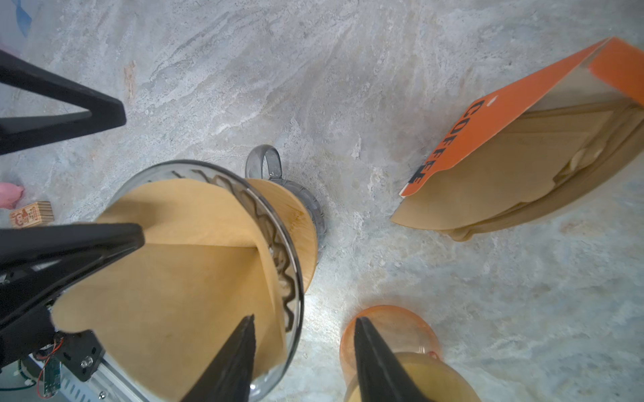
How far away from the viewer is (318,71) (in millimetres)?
261

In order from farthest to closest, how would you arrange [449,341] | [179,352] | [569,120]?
[449,341]
[569,120]
[179,352]

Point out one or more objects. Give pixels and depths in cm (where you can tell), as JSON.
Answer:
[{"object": "amber carafe", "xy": [393, 331], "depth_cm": 24.4}, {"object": "filter box", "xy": [522, 156], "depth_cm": 15.4}, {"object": "glass dripper", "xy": [278, 240]}]

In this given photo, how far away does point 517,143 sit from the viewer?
6.20 inches

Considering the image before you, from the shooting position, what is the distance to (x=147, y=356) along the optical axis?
4.33 inches

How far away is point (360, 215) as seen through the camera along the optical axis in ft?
0.839

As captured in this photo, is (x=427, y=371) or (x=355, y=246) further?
(x=355, y=246)

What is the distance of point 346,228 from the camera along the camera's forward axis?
25.9 cm

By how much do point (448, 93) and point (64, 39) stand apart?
52.5cm

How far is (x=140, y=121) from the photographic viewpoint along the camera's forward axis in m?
0.309

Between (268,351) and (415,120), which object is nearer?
(268,351)

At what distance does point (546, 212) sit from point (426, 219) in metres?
0.077

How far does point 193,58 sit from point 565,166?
0.373m

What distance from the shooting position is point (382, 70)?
0.811 ft

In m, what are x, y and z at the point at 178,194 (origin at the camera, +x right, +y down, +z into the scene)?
(-0.059, -0.003, 0.105)

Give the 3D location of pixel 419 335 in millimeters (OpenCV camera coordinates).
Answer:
(119, 132, 234)

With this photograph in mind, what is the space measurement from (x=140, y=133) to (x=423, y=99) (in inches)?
14.12

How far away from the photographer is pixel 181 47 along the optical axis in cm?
29.4
